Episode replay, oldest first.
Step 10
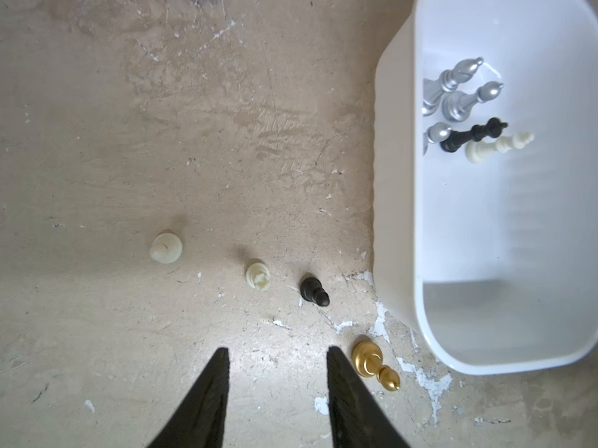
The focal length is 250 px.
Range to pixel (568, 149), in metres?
~0.214 m
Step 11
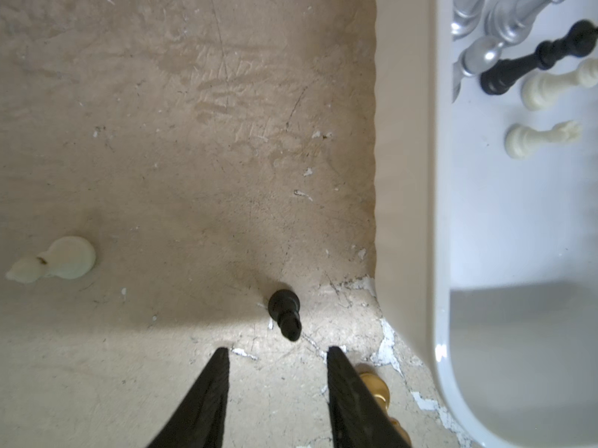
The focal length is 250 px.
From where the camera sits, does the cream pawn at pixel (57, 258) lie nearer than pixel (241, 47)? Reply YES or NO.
YES
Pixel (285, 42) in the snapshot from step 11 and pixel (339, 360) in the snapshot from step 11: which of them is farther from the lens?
Pixel (285, 42) in the snapshot from step 11
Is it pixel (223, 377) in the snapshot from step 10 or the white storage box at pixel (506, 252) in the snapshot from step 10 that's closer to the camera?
Pixel (223, 377) in the snapshot from step 10
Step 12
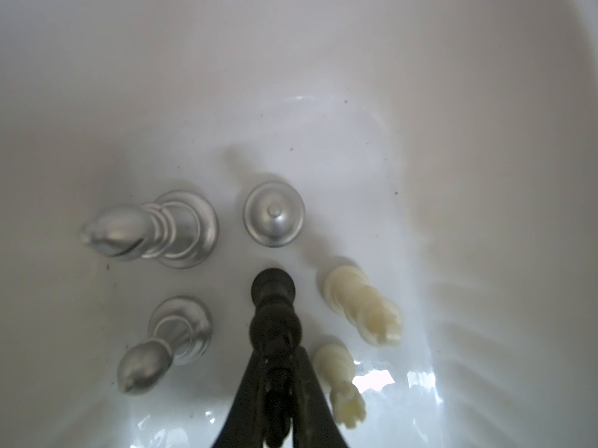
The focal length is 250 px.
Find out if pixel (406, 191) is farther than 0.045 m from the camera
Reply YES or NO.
YES
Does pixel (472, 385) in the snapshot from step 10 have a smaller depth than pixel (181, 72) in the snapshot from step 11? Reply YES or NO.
NO
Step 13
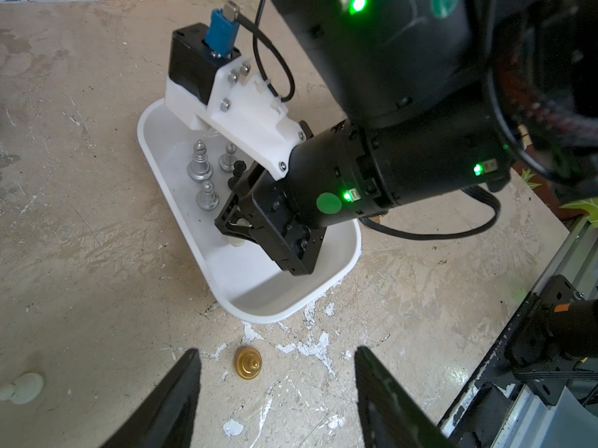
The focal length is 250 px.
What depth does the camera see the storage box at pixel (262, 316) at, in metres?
~0.204 m
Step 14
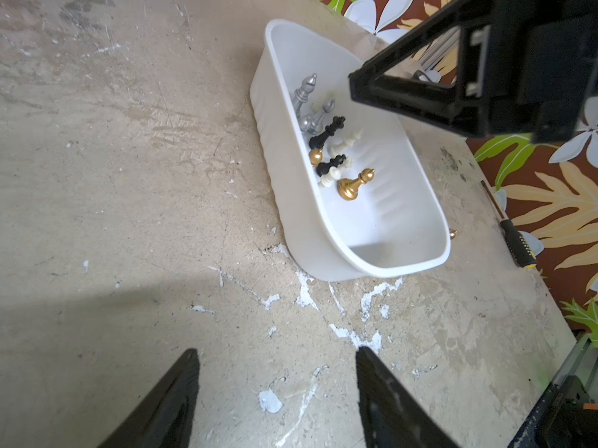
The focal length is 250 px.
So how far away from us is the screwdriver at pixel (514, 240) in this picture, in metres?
~0.517 m
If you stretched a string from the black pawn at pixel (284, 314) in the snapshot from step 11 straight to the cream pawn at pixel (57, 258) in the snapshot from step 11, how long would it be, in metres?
~0.104 m
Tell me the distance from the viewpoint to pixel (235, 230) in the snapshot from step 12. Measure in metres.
~0.107 m
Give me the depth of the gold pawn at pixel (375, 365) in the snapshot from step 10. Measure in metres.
~0.198 m
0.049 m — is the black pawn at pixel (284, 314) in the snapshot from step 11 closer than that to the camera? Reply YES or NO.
NO
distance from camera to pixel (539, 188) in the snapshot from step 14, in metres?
~0.622 m
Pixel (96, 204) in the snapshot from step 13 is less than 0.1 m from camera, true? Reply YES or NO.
NO
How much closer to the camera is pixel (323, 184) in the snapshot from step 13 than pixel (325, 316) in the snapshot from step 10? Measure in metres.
0.060 m
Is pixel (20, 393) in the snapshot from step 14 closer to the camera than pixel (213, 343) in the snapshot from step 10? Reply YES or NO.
YES
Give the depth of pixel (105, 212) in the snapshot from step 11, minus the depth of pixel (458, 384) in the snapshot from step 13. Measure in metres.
-0.194 m
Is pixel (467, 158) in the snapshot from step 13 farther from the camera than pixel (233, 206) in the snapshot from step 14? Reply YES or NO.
NO
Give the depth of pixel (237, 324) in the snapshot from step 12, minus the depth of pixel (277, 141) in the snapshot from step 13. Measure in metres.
-0.047 m
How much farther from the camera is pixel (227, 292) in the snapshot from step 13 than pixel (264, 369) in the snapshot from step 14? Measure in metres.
0.091 m
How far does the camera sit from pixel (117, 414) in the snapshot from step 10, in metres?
~0.162 m
